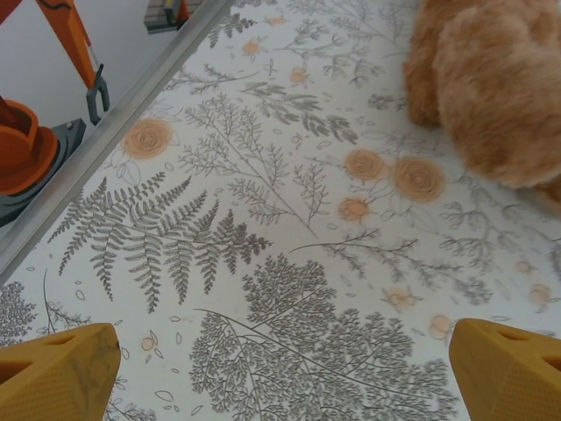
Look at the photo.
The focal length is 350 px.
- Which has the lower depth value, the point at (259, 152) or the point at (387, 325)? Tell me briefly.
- That would be the point at (387, 325).
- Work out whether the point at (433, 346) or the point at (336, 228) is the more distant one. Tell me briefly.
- That's the point at (336, 228).
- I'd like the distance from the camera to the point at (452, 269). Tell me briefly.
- About 0.228 m from the camera.
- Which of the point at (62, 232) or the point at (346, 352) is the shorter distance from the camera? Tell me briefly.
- The point at (346, 352) is the nearer one.
